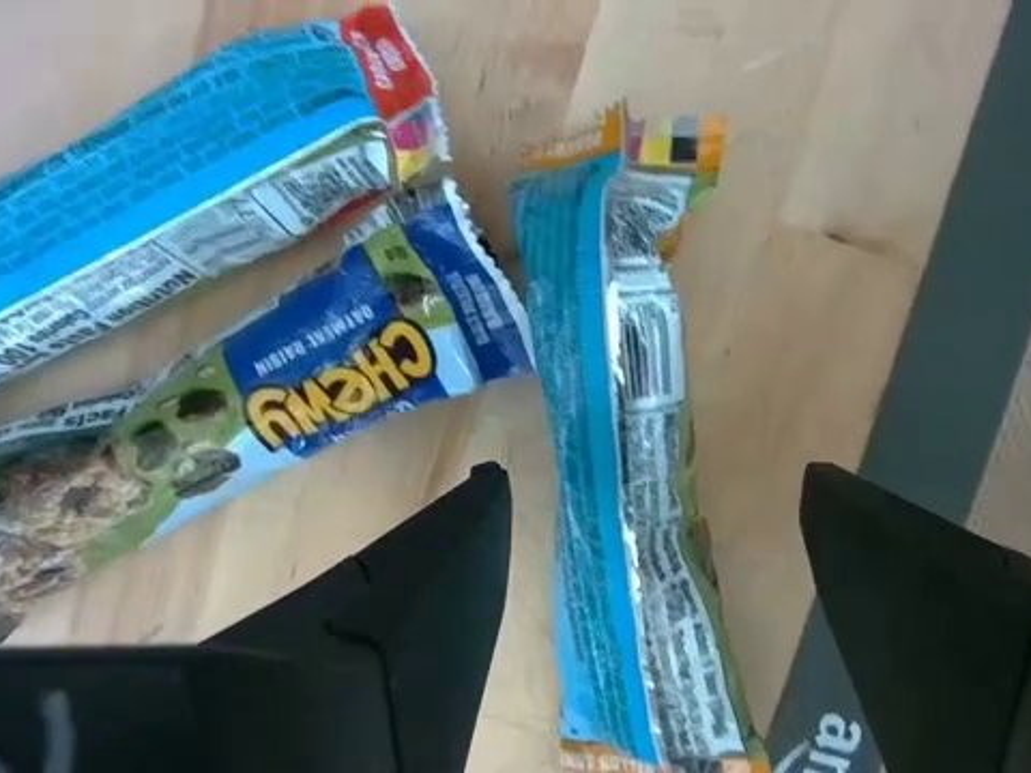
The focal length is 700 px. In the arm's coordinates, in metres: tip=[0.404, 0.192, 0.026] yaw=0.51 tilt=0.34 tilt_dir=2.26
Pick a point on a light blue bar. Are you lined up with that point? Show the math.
Light blue bar: at (621, 451)
Going straight down, the gripper lands at: (672, 487)
Error right in the image ≈ -0.009 m
Error up in the image ≈ 0.007 m
Image right, in the arm's axes = (cos(yaw), sin(yaw)) = (cos(0.51), sin(0.51)) = (0.873, 0.488)
Image up, in the arm's axes = (-sin(yaw), cos(yaw)) = (-0.488, 0.873)
Move = error right · image right + error up · image up = -0.009 · (0.873, 0.488) + 0.007 · (-0.488, 0.873) = (-0.011, 0.002) m
Target = tip + move = (0.404, 0.192) + (-0.011, 0.002) = (0.393, 0.194) m
Distance to move = √((-0.011)² + 0.002²) = 0.011 m
Lined up (within 0.02 m)? 0.011 < 0.02, so yes
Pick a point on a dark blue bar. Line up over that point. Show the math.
Dark blue bar: at (202, 441)
Going straight down, the gripper lands at: (672, 487)
Error right in the image ≈ -0.082 m
Error up in the image ≈ 0.008 m
Image right, in the arm's axes = (cos(yaw), sin(yaw)) = (cos(0.51), sin(0.51)) = (0.873, 0.488)
Image up, in the arm's axes = (-sin(yaw), cos(yaw)) = (-0.488, 0.873)
Move = error right · image right + error up · image up = -0.082 · (0.873, 0.488) + 0.008 · (-0.488, 0.873) = (-0.075, -0.033) m
Target = tip + move = (0.404, 0.192) + (-0.075, -0.033) = (0.329, 0.159) m
Distance to move = √((-0.075)² + (-0.033)²) = 0.082 m
Lined up already (within 0.02 m)? 0.082 ≥ 0.02, so no
